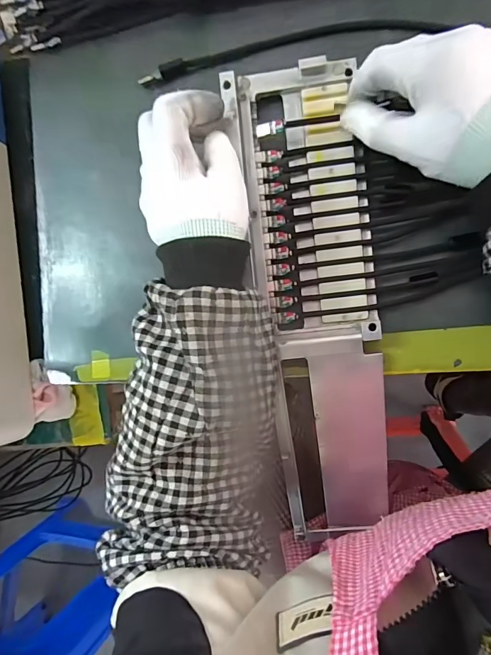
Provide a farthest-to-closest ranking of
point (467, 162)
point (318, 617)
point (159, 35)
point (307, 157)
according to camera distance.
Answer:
point (159, 35), point (307, 157), point (467, 162), point (318, 617)

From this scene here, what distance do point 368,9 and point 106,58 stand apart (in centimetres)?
20.0

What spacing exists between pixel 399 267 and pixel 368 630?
0.764 ft

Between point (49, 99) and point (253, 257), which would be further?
point (49, 99)

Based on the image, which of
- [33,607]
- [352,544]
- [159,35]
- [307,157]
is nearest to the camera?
[352,544]

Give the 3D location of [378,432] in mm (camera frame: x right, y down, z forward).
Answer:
(110, 87, 313)

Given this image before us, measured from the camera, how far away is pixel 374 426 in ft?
1.022

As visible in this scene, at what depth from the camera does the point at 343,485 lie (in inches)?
13.25

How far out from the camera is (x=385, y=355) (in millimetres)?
299

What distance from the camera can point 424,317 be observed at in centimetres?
29.5

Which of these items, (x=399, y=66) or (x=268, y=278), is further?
(x=268, y=278)

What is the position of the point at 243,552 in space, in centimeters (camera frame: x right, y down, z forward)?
(0.0, 16.3, 27.9)

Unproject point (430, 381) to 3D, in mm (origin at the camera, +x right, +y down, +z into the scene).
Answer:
(345, 102, 706)

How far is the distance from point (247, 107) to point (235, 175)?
0.257ft

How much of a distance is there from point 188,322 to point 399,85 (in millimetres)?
190

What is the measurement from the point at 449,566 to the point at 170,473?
178 mm

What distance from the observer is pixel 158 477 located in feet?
0.910

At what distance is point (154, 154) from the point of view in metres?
0.279

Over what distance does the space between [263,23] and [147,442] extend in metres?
0.317

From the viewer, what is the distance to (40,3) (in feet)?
1.163

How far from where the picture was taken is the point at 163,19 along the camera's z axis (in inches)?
13.42

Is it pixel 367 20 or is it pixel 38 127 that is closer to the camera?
pixel 367 20

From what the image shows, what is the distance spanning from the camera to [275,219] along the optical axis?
0.314 metres
